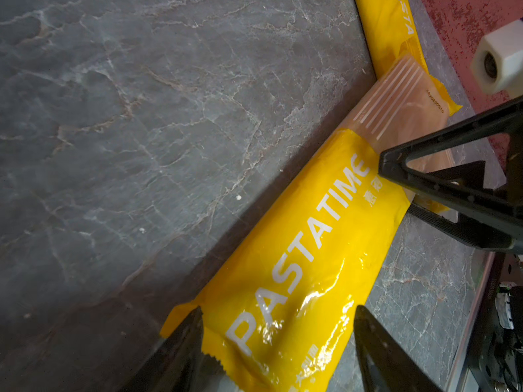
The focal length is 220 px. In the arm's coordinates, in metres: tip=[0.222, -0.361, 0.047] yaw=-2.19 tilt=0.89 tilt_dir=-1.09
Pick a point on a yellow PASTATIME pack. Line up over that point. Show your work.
Yellow PASTATIME pack: pixel (279, 300)
Where the gripper would land: (263, 316)
Offset right in the picture ≈ 0.008 m
Offset up in the picture ≈ 0.006 m
Picture right, in the arm's axes = (cos(yaw), sin(yaw)) = (cos(-2.19), sin(-2.19)) = (-0.580, -0.814)
Picture up, in the arm's axes = (-sin(yaw), cos(yaw)) = (0.814, -0.580)
Move = offset right × picture right + offset up × picture up = 0.008 × (-0.580, -0.814) + 0.006 × (0.814, -0.580) = (0.000, -0.010) m
Goal = tip + move = (0.222, -0.361) + (0.000, -0.010) = (0.222, -0.371) m
Distance to move = √(0.000² + (-0.010)²) = 0.010 m
Lined up already (within 0.02 m)? 0.010 < 0.02, so yes
